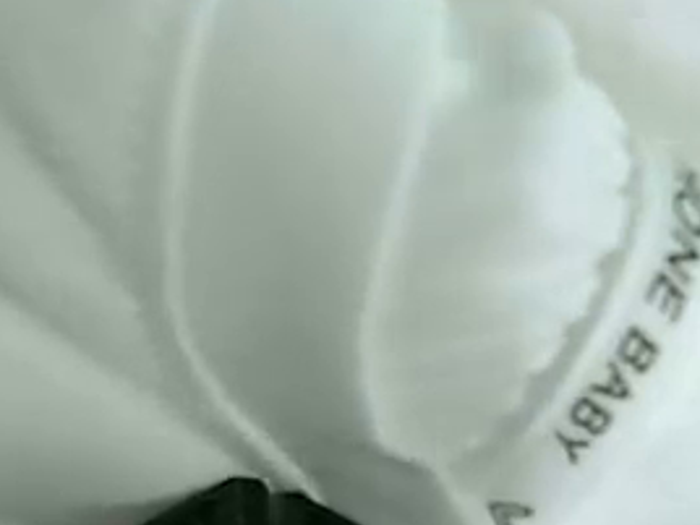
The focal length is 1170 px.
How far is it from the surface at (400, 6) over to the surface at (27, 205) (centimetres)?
Approximately 3.9 cm
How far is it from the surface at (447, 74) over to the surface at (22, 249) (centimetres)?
Approximately 4.3 cm
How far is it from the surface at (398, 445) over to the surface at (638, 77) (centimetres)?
Approximately 4.3 cm
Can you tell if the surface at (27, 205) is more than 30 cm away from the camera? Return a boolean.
False
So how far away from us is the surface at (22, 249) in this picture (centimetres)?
Approximately 11.2 cm
